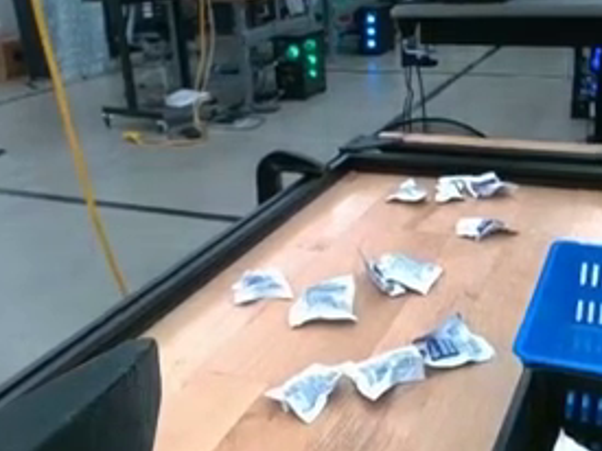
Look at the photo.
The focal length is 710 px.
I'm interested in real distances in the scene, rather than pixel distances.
spatial distance the spot at (25, 156) to the spot at (311, 163): 3.32 meters
line length the spot at (14, 180) to the spot at (12, 103): 1.59 meters
deeper object, the spot at (25, 156) vs the spot at (408, 399): The spot at (25, 156)
extra camera distance the spot at (557, 121) compared to the spot at (178, 209): 0.65 meters
